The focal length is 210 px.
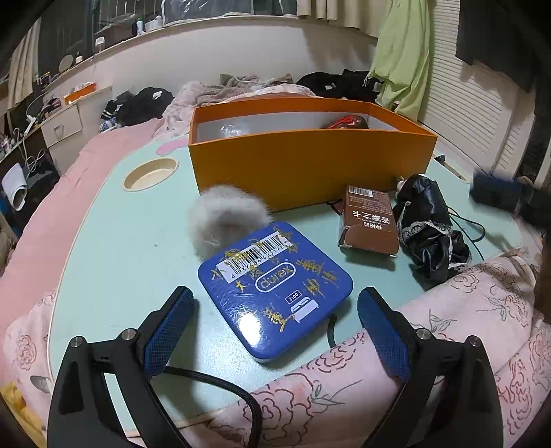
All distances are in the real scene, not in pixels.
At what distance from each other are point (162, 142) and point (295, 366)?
362mm

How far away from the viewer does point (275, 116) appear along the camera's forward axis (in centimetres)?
23.0

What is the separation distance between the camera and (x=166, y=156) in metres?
0.258

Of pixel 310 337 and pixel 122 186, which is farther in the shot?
pixel 122 186

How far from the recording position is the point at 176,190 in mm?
197

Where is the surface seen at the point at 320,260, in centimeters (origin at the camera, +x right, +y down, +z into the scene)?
(2.5, 1.6, 11.1)

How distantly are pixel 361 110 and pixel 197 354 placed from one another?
33.0 cm

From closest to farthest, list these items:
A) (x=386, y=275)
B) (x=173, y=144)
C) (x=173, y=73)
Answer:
1. (x=386, y=275)
2. (x=173, y=144)
3. (x=173, y=73)

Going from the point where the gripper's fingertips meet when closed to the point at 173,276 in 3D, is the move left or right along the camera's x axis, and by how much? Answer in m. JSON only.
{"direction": "left", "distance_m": 0.067}

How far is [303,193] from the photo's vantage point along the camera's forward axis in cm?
16.4

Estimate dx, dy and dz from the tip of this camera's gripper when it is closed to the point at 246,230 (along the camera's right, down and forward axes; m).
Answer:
(-0.017, -0.035, 0.000)

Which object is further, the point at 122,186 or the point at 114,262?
the point at 122,186

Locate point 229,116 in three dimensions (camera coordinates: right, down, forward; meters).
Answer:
(-0.050, -0.129, 0.212)

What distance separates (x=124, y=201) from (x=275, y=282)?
0.192 metres

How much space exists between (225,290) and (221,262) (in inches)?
0.69

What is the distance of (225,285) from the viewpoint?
101 mm

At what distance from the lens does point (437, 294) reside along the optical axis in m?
0.098

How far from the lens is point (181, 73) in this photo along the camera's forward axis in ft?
3.083

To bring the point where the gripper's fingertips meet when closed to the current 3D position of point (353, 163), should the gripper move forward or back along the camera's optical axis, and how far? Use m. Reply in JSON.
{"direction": "forward", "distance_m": 0.027}

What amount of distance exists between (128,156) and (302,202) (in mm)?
300

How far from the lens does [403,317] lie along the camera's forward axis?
0.074m

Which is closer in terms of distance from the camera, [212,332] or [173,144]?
[212,332]

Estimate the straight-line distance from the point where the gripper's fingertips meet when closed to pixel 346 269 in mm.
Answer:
49

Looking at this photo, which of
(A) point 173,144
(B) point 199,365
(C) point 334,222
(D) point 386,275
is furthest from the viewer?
(A) point 173,144

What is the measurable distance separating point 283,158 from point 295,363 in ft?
0.405

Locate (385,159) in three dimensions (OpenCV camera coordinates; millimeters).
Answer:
(102, -65, 167)

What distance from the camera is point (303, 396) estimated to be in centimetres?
7.2
